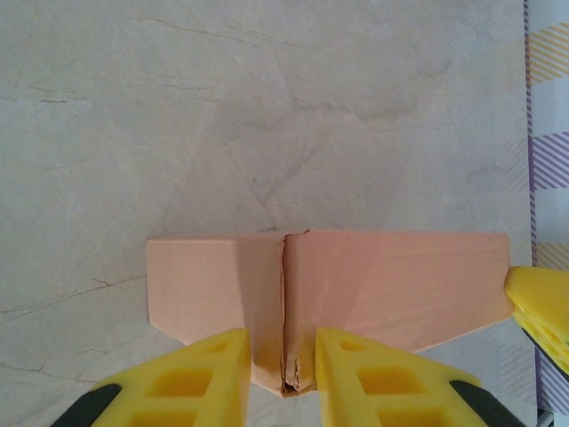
<question>What's the front-to-back distance from point (361, 391) to point (285, 73), relative to the camera?</question>
<answer>16.2 cm</answer>
<question>Which one is more distant from the lens: point (528, 50) or point (58, 107)?</question>
<answer>Point (528, 50)</answer>
<question>How far is point (276, 165) from me, looking through this camera?</question>
<answer>21.4 cm</answer>
<question>Determine whether point (547, 223) is positioned farther from the camera than point (180, 161). (yes/no)</question>
<answer>Yes</answer>
<question>How far would I have to move to get from point (528, 50) to point (276, 165) in a straight line?</question>
<answer>57.9 cm</answer>
<question>Estimate, in the real 3D scene, the distance from point (547, 223) to point (361, 391).</question>
<answer>63.0 cm</answer>
